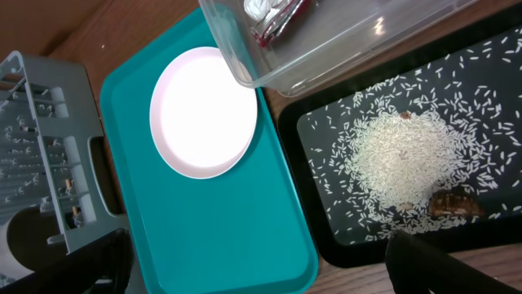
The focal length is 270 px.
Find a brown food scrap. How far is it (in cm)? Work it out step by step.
Position in the image: (452, 203)
Edges: (456, 192), (456, 216)
Size in the image = 216 - 192 = 24 px
Real size ≈ 2.3 cm
Distance = focal length * real size / size in the image = 270 * 2.3 / 24 = 25.9 cm
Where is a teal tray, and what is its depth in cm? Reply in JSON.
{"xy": [220, 228], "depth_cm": 38.7}
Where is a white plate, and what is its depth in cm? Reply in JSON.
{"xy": [204, 106], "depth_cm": 39.3}
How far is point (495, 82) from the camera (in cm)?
25.0
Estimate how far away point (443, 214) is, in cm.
26.2
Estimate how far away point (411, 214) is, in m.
0.281
